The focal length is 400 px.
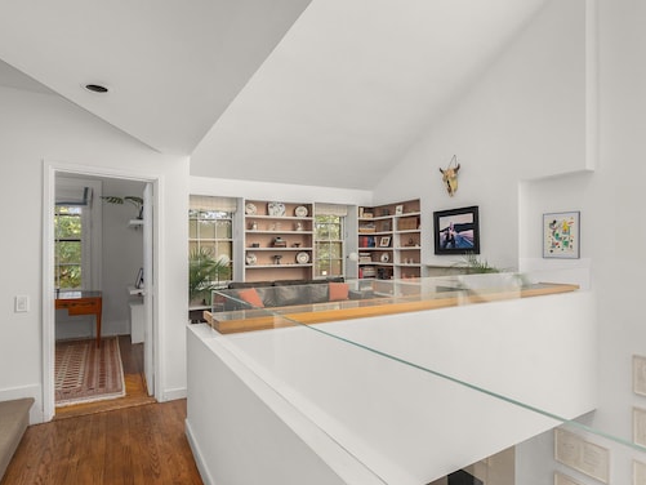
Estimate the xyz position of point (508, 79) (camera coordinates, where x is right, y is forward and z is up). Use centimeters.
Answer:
(212, 457, 186)

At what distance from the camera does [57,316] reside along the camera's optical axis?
5583 mm

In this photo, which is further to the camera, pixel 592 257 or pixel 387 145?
pixel 387 145

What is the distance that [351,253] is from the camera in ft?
21.9

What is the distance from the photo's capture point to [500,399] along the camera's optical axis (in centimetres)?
63

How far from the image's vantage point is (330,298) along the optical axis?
2.06 meters

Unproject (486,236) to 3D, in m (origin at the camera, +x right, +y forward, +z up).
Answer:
(1.98, 4.79, 0.07)

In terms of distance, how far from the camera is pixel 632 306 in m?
3.45

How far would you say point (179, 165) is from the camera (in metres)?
3.57

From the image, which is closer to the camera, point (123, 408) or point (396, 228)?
point (123, 408)

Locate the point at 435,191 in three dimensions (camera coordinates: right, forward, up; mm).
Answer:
(1569, 5559, 706)

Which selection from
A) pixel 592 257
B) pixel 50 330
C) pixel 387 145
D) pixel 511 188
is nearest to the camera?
pixel 50 330

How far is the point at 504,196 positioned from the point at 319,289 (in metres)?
3.34

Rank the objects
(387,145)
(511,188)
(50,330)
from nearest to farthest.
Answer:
(50,330)
(511,188)
(387,145)

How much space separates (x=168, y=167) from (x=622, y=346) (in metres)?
4.30

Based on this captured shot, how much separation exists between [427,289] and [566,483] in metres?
1.91

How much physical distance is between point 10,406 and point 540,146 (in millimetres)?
5131

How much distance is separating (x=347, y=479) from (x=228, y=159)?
493 cm

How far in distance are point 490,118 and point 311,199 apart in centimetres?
278

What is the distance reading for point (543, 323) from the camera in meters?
2.85

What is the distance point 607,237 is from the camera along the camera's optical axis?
12.1 feet

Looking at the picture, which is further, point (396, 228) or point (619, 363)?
point (396, 228)

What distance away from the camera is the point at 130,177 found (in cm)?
338
